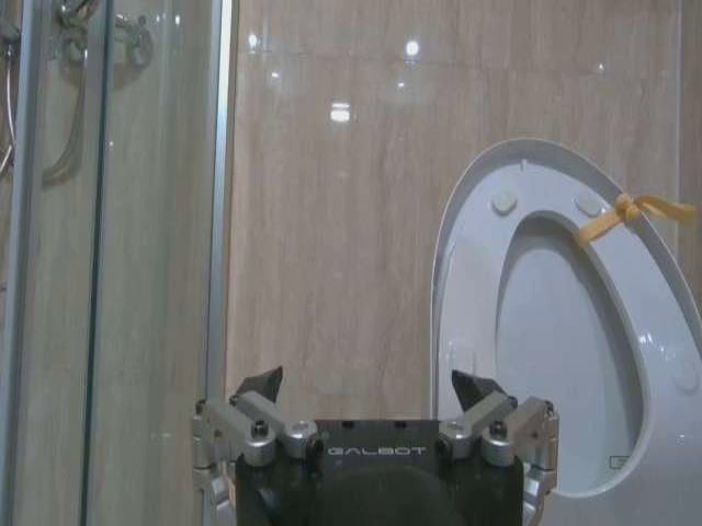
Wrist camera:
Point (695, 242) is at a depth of 0.794 m.
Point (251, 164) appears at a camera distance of 0.819 m.
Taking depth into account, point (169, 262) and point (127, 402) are 0.187 m apart.
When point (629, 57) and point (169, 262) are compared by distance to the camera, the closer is point (169, 262).
